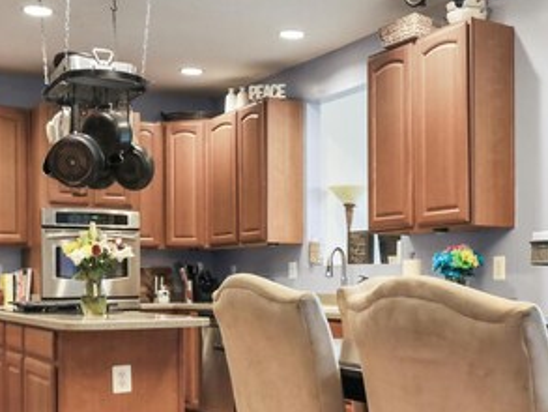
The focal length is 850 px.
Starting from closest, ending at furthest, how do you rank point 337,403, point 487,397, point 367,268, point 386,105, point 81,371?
point 487,397 → point 337,403 → point 81,371 → point 386,105 → point 367,268

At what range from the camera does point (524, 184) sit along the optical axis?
3.93 metres

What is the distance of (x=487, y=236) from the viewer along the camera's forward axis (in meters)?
4.20

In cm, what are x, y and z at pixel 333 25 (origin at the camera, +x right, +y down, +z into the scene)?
(36, -106, 510)

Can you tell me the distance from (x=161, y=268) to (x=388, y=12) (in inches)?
125

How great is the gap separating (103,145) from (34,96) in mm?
2960

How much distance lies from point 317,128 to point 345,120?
1.00 feet

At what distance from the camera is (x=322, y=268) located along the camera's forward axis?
19.3 feet

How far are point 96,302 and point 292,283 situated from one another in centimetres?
237

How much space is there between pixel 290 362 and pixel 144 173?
234cm

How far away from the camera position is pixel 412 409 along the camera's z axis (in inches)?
59.5

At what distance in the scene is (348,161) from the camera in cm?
617

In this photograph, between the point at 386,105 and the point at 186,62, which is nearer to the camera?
the point at 386,105

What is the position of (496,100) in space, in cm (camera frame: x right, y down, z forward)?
(105, -50, 397)

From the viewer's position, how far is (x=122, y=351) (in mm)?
3802

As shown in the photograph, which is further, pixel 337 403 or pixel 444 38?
pixel 444 38

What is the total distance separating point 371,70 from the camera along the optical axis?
15.2ft

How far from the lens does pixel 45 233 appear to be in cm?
613

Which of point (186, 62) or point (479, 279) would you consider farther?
point (186, 62)

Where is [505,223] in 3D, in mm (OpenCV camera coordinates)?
(1110, 82, 3970)

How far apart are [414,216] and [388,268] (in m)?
1.08

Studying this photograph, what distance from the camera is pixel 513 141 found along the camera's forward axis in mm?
3993

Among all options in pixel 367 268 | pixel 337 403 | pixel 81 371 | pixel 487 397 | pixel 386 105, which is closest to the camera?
pixel 487 397
